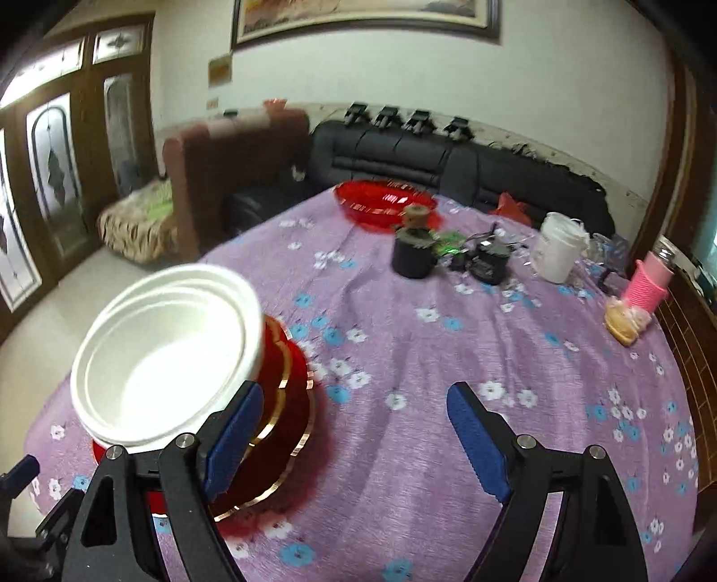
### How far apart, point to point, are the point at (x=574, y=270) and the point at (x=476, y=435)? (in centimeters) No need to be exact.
roughly 55 cm

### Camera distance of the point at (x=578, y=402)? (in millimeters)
Estimated at 222 mm.

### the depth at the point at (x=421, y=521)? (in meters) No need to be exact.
Close to 0.15 m.

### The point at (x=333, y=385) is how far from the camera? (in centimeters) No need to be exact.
I'd say 24 cm.

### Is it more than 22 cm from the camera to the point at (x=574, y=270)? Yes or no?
Yes

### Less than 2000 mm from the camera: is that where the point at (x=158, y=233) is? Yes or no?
Yes

